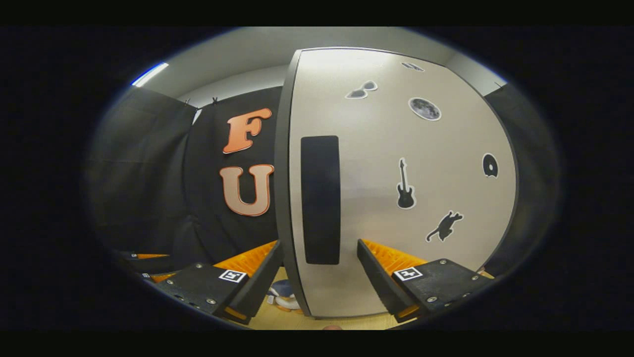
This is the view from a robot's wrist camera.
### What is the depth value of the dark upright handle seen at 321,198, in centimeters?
approximately 13.7 cm

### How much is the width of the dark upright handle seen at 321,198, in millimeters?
approximately 34 mm

